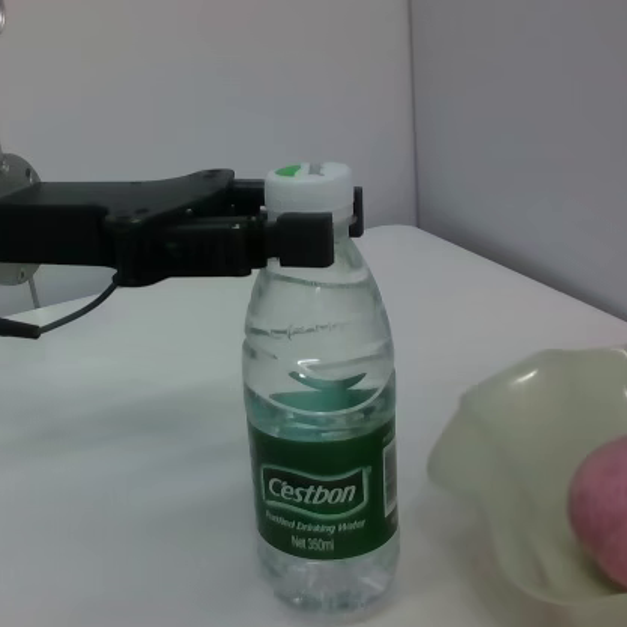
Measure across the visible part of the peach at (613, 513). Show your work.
Real span ≈ 5.3 cm
Endpoints: (613, 441), (613, 579)
Span in pixels = 579 - 441 = 138 px
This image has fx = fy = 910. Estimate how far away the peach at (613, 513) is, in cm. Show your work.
Distance from the camera = focal length × real span / span in pixels = 910 × 5.3 / 138 = 34.9 cm
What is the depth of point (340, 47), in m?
0.771
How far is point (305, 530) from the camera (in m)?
0.374
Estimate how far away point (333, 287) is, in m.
0.341
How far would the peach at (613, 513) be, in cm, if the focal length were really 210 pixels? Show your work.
Distance from the camera = focal length × real span / span in pixels = 210 × 5.3 / 138 = 8.1 cm
